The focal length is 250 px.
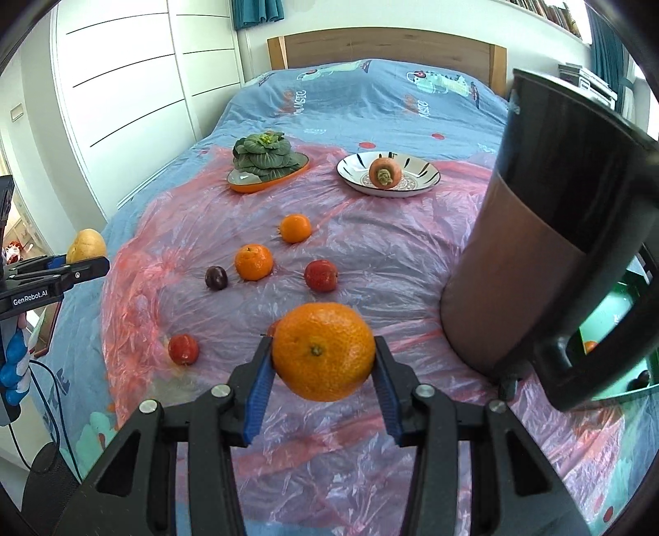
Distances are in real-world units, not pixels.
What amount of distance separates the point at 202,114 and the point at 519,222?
162.2 centimetres

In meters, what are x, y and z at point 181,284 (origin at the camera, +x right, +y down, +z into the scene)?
(-0.184, 0.010, 0.297)

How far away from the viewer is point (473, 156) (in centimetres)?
46.5

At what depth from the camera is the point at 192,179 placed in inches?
20.93

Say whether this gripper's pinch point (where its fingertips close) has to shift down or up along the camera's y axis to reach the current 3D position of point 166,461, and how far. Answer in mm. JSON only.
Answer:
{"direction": "down", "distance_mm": 20}

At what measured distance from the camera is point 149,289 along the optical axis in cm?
28.7

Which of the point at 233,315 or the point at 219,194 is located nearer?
the point at 233,315

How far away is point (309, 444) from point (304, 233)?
0.809 ft

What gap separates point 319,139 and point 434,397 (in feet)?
2.22

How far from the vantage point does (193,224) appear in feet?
1.25

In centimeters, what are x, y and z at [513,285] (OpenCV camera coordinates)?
(12.9, 0.6, 13.5)

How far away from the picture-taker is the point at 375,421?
17.0cm

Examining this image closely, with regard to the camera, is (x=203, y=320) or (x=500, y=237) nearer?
(x=500, y=237)

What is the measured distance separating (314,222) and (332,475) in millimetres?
304

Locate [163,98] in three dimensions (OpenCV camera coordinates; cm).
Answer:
(-79.0, -88.7, 84.5)

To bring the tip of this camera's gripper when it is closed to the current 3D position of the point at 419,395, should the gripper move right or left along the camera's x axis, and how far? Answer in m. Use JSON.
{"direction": "right", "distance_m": 0.031}

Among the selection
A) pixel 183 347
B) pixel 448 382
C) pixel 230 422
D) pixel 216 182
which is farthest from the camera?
pixel 216 182

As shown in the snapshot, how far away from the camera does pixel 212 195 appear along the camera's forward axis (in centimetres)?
44.7

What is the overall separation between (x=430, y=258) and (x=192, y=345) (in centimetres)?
27.9

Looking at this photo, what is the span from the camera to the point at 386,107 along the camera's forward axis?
820 mm

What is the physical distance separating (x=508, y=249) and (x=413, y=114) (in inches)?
37.23

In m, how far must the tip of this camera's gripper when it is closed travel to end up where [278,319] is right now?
0.13

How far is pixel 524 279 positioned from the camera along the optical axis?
125mm

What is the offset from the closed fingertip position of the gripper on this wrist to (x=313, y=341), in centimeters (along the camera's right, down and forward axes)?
(-0.4, -1.2, -3.6)

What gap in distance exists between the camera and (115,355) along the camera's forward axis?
0.738ft

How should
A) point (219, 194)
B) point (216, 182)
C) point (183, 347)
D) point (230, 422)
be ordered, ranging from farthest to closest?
point (216, 182), point (219, 194), point (183, 347), point (230, 422)
